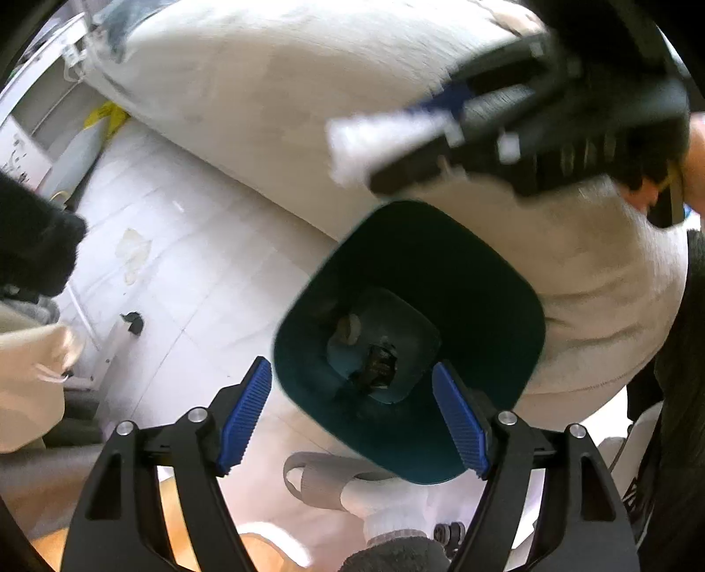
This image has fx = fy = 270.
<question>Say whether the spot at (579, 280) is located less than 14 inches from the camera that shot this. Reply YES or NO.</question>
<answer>YES</answer>
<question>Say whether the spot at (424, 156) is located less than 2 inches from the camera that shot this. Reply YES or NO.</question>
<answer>NO</answer>
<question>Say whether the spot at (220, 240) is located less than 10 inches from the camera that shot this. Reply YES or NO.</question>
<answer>NO</answer>
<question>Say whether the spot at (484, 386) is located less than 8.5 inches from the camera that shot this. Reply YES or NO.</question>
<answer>NO</answer>
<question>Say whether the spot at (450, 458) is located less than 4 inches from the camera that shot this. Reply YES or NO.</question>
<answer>NO</answer>
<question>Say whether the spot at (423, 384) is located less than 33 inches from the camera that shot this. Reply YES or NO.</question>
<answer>YES</answer>
